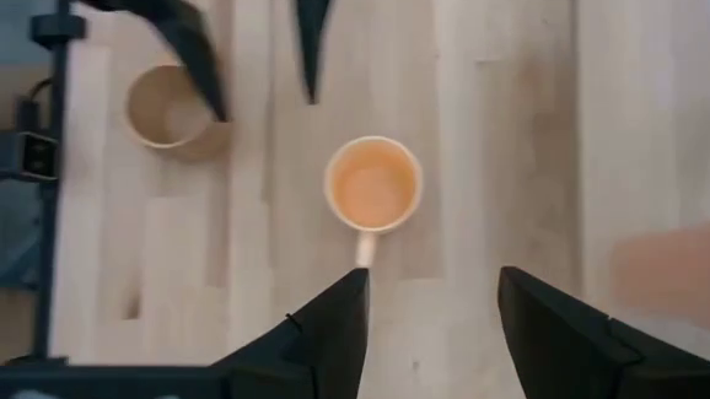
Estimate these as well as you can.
To drag a selection box from the center of the handle to the center of the orange handled mug in top-origin pixel coordinates, would the y displacement be positive or negative?
Negative

After mirroring the image left-to-right, which would appear higher, the orange handled mug or the handle?
The orange handled mug

